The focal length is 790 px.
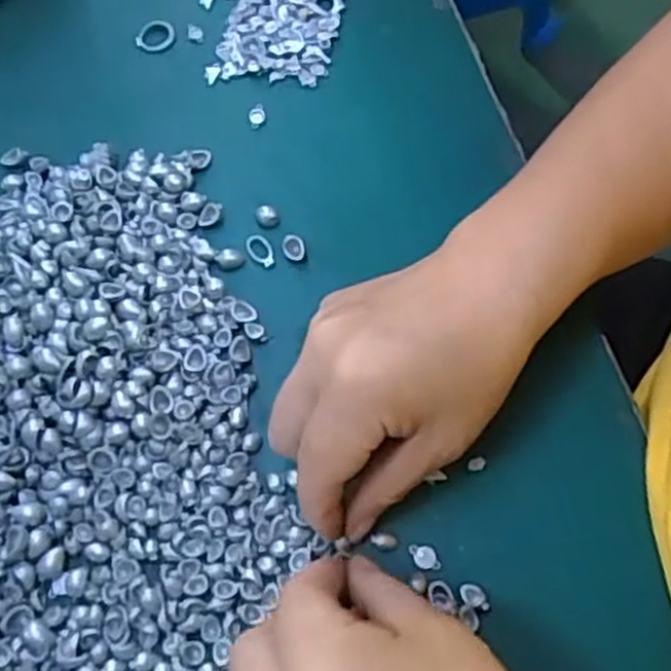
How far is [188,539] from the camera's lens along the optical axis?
1.075 feet

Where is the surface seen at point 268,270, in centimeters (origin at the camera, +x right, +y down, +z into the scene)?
(-3.2, -3.2, 37.7)

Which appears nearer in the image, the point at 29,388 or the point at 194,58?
the point at 29,388

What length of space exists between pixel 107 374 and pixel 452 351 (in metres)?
0.152

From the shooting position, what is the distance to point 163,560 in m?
0.324

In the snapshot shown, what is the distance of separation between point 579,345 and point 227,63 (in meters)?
0.237

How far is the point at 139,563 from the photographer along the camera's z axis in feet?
1.066

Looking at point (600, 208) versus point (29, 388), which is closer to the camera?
point (600, 208)

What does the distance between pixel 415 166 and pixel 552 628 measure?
0.213 m

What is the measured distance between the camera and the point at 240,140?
408 mm

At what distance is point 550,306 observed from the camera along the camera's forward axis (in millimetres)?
300

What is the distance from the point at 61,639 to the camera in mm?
315

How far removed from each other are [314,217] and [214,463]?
125 mm

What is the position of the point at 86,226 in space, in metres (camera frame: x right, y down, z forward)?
(-0.119, -0.053, 0.372)

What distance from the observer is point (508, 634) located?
12.18 inches

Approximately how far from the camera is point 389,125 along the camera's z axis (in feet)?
1.336

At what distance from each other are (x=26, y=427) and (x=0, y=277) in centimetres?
7.7

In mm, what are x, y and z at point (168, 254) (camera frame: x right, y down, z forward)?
(-80, -40, 374)

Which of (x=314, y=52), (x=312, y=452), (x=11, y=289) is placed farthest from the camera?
(x=314, y=52)

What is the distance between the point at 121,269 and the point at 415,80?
0.611ft

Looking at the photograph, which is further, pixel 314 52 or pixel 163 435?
pixel 314 52

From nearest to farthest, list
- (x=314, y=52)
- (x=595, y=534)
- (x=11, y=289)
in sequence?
1. (x=595, y=534)
2. (x=11, y=289)
3. (x=314, y=52)

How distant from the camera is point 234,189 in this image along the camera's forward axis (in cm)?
39.1
